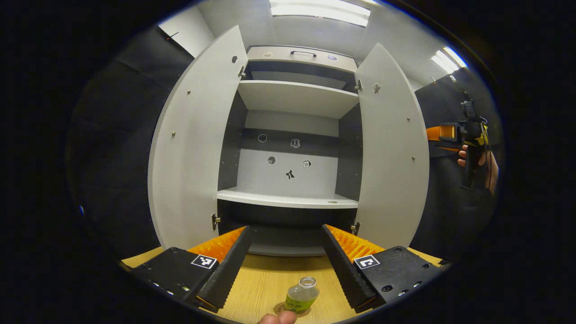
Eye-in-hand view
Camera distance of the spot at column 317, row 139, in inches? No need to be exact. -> 27 inches
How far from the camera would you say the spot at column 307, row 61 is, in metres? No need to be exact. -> 0.45 metres
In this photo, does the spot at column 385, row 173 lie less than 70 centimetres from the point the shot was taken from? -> yes
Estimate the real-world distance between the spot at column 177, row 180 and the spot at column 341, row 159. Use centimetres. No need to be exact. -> 62 centimetres
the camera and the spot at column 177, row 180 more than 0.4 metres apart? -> no
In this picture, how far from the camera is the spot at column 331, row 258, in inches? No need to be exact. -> 4 inches
